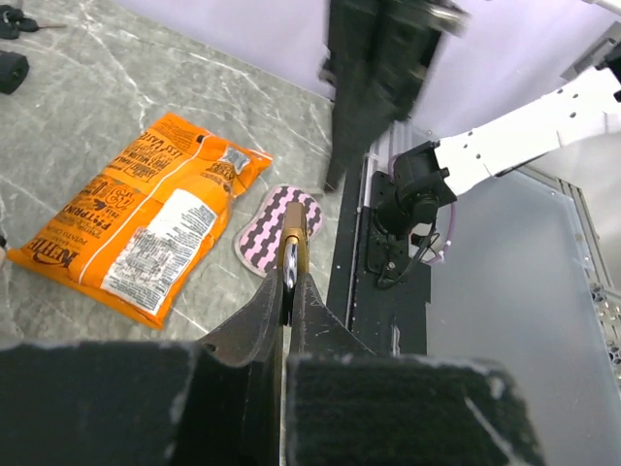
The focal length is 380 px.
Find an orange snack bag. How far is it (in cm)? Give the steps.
Position in the image: (126, 243)
Endpoints: (95, 177), (207, 252)
Size in the image = √((207 - 95)² + (252 - 177)²) = 135 px
Actual size ≈ 15.7 cm
Depth = focal length · actual size / size in the image = 380 · 15.7 / 135 = 44.2 cm
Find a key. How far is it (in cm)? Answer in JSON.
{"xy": [26, 24], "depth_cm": 53.5}
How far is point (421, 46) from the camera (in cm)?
20.5
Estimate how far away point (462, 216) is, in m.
0.693
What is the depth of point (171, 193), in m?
0.451
